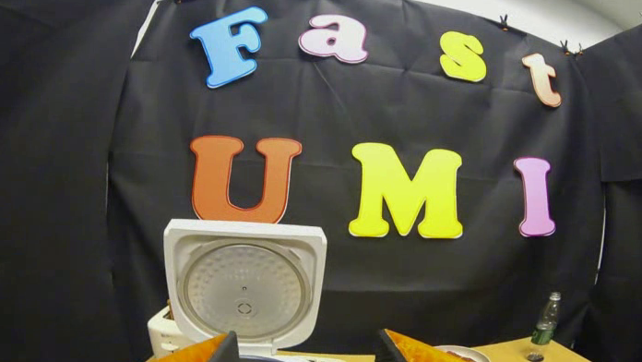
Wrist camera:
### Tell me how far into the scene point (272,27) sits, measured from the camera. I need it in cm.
Approximately 85.8 cm

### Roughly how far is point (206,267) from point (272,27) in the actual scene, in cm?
Approximately 87.3 cm

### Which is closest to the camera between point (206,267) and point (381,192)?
Point (206,267)

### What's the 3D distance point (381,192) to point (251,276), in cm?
Approximately 49.7 cm

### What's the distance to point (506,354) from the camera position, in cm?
Approximately 54.0 cm

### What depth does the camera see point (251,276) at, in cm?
Approximately 38.8 cm

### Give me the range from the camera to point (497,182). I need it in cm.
Approximately 78.9 cm

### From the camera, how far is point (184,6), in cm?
Approximately 82.5 cm

